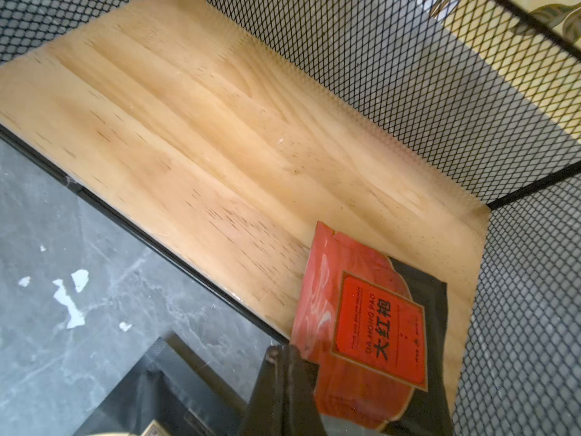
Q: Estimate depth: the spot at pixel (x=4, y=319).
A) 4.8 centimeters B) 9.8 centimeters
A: B
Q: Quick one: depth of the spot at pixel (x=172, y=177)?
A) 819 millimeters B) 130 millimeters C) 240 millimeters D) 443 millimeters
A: B
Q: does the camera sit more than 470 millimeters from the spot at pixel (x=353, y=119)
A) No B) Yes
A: A
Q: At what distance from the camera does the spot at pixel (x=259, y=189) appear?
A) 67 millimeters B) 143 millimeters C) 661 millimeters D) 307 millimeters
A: B
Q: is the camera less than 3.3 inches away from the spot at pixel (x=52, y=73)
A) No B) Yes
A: A
